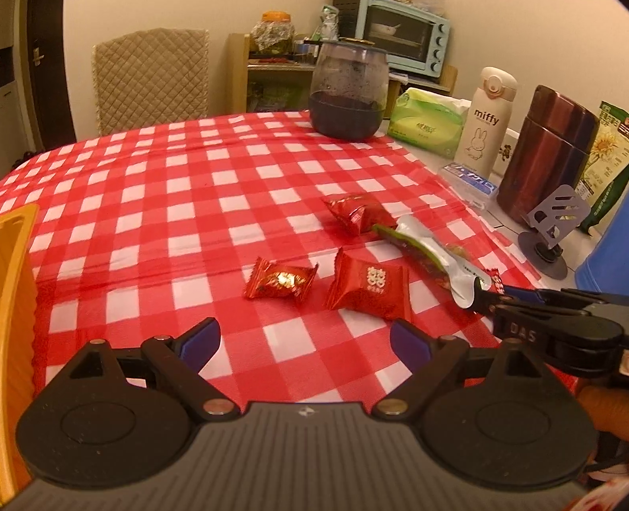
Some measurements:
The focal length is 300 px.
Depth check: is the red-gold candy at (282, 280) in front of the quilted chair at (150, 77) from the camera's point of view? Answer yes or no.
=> Yes.
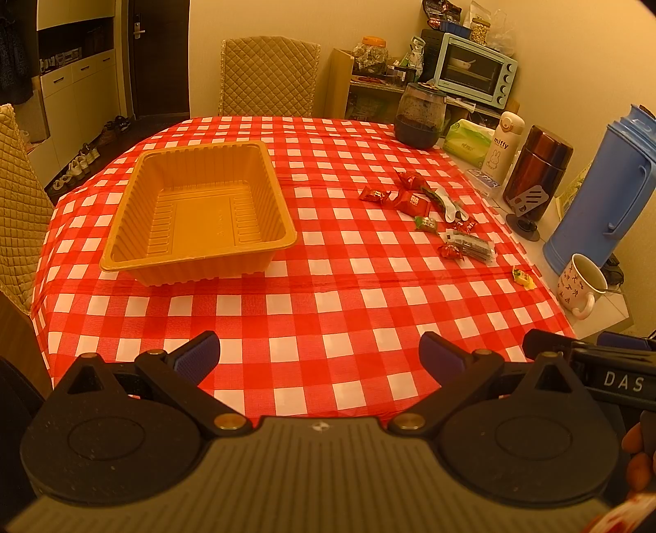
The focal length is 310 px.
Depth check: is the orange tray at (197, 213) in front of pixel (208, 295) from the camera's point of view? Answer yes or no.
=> No.
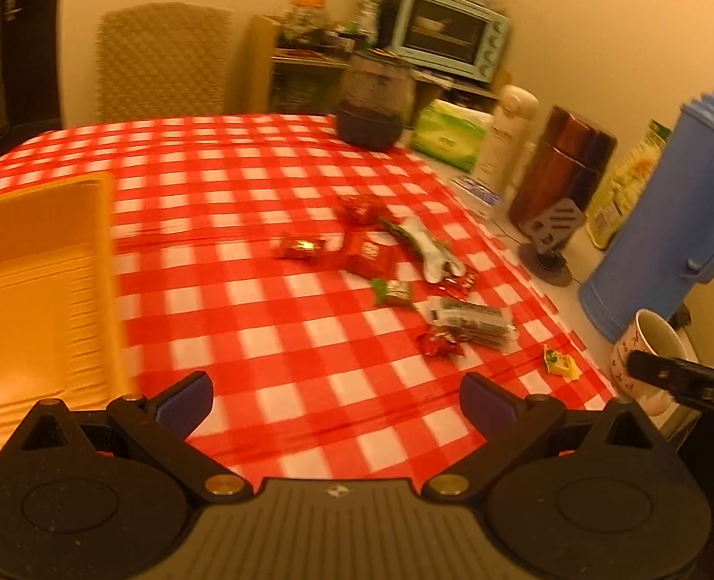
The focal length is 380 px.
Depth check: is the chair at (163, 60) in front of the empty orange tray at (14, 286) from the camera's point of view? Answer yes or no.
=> No.
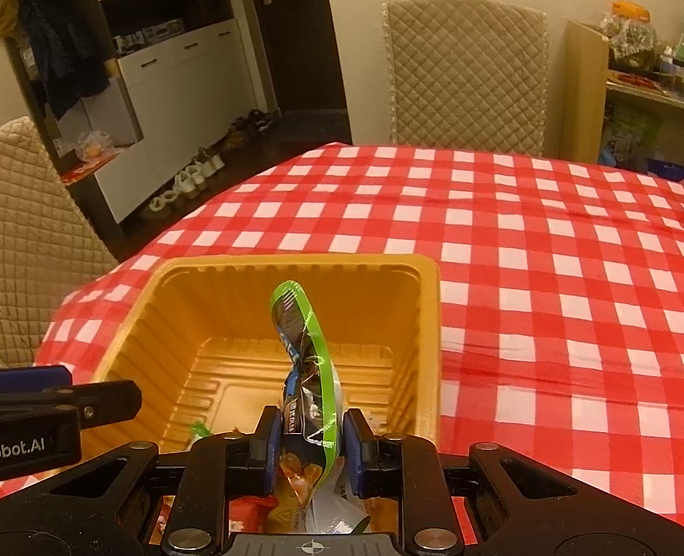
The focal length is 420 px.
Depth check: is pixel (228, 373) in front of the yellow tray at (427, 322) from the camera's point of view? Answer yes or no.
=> No.
